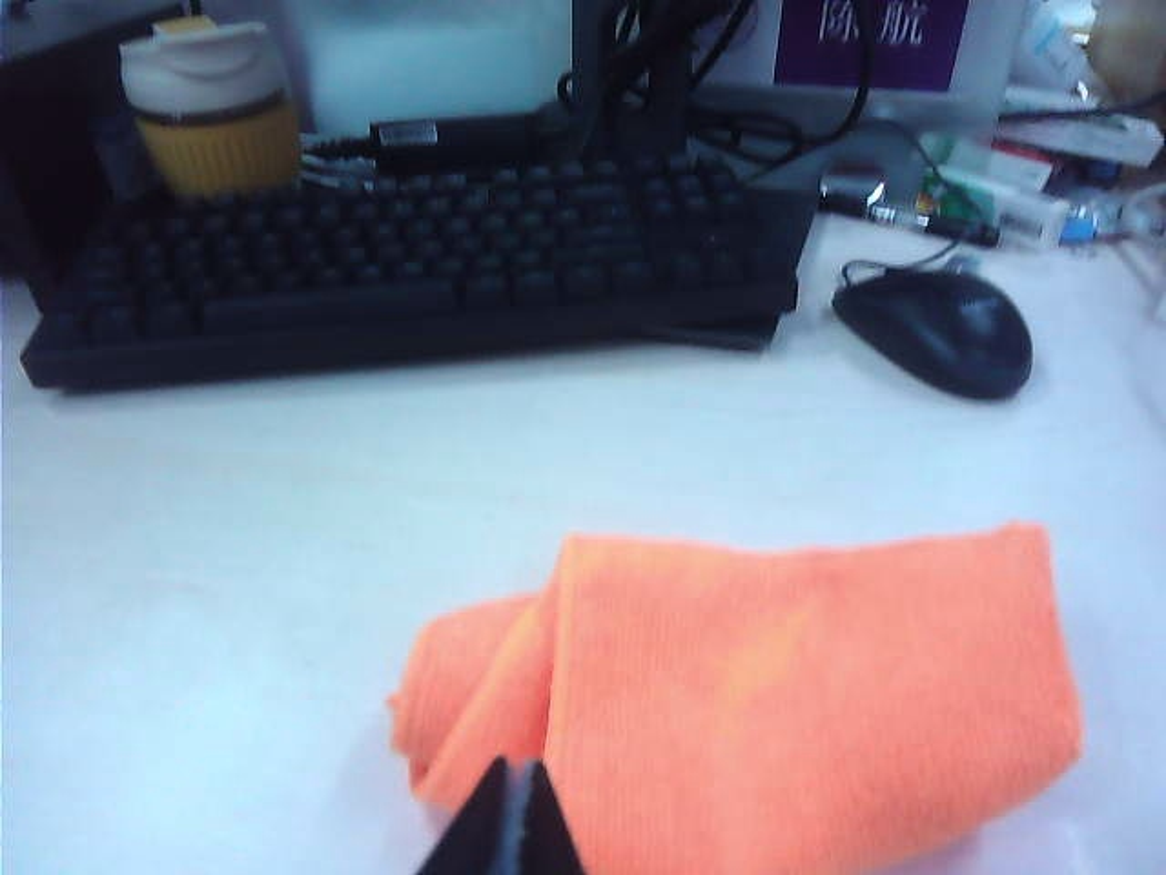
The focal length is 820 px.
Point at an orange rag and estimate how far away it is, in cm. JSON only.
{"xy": [735, 711], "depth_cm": 20.7}
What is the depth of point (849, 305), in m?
0.426
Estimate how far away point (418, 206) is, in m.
0.450
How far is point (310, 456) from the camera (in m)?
0.352
